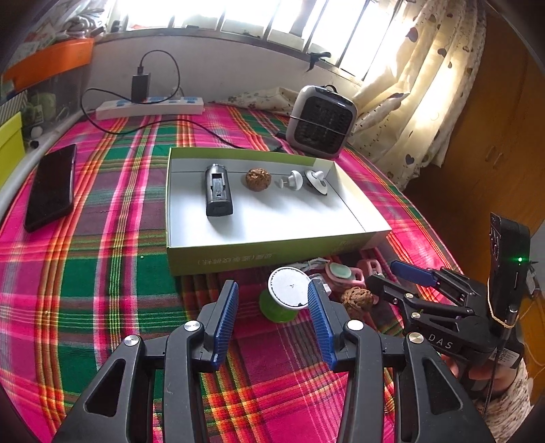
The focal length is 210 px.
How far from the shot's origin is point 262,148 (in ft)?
1.132

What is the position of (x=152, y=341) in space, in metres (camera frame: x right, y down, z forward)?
(-0.050, 0.046, 0.068)

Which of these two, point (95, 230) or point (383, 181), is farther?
point (383, 181)

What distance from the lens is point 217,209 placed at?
0.635 feet

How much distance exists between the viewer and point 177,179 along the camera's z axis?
22.2 centimetres

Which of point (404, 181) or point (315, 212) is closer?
point (315, 212)

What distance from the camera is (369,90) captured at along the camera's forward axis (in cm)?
50.7

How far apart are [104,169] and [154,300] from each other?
0.650ft

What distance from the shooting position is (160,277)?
0.145 m

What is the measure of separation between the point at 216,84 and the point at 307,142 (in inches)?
13.70

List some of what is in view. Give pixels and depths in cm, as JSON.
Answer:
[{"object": "green spool", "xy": [284, 299], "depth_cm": 13.1}, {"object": "walnut", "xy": [357, 298], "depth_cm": 15.7}]

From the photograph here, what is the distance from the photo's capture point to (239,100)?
19.20 inches

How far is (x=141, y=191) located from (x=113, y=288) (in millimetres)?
115

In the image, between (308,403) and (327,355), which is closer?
(327,355)

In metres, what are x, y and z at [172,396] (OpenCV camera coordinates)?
(-0.029, 0.048, 0.042)

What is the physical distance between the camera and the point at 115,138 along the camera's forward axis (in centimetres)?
25.1

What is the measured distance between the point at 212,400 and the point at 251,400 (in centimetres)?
2.5

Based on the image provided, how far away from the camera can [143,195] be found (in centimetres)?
19.3
